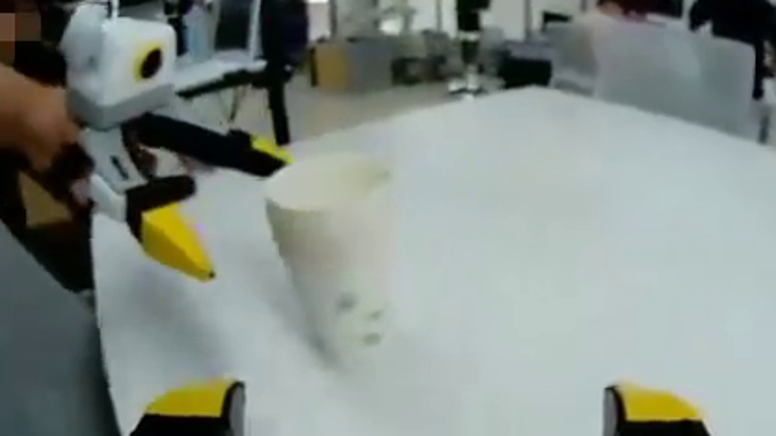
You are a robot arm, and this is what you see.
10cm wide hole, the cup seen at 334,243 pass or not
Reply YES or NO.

YES

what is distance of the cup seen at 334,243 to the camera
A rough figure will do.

19cm

